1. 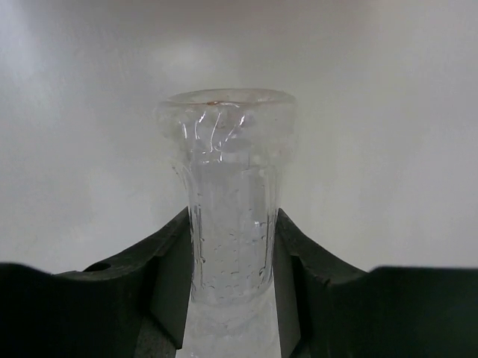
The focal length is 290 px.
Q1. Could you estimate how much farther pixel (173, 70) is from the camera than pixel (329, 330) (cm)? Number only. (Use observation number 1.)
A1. 15.7

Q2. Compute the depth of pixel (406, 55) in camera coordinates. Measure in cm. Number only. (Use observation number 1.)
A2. 22.8

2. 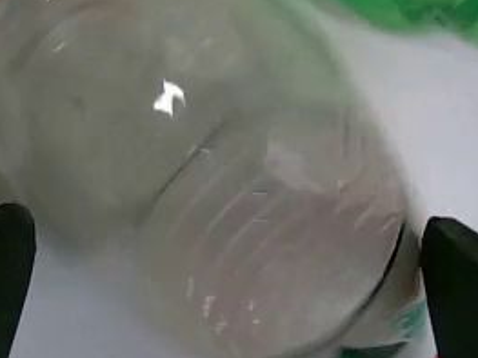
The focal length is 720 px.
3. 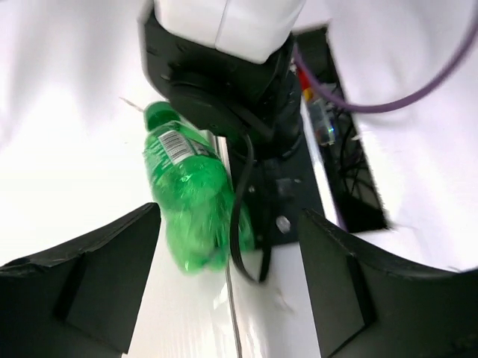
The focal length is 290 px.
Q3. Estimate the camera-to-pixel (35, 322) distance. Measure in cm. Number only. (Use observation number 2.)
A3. 16.5

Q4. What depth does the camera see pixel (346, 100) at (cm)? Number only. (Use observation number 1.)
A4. 23.0

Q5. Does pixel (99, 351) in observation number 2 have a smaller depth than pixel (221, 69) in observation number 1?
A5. yes

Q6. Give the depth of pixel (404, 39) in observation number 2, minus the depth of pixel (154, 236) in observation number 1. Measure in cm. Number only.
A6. 10.1

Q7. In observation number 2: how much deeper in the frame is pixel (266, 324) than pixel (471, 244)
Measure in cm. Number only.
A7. 2.1

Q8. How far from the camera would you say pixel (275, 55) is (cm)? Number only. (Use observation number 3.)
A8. 12.8

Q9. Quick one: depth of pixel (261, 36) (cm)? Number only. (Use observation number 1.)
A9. 21.0

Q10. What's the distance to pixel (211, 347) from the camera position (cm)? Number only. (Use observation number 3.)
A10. 21.9

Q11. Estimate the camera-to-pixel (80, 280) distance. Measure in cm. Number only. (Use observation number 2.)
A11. 16.8

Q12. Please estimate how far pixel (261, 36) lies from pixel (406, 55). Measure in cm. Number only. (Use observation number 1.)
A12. 11.7

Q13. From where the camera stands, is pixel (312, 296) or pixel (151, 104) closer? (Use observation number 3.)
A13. pixel (312, 296)

